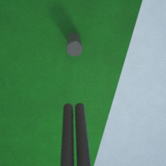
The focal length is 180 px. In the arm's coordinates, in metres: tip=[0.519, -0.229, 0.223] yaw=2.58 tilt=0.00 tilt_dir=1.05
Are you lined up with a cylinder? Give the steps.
Cylinder: at (74, 44)
Where the gripper would land: (71, 19)
Gap right in the image ≈ 0.003 m
Gap up in the image ≈ -0.029 m
Image right, in the arm's axes = (cos(yaw), sin(yaw)) = (cos(2.58), sin(2.58)) = (-0.846, 0.533)
Image up, in the arm's axes = (-sin(yaw), cos(yaw)) = (-0.533, -0.846)
Move = gap right × image right + gap up × image up = 0.003 × (-0.846, 0.533) + (-0.029) × (-0.533, -0.846) = (0.013, 0.026) m
Target = tip + move = (0.519, -0.229) + (0.013, 0.026) = (0.532, -0.203) m
Length of the move = √(0.013² + 0.026²) = 0.029 m
Lined up (within 0.02 m)? 0.029 ≥ 0.02, so no
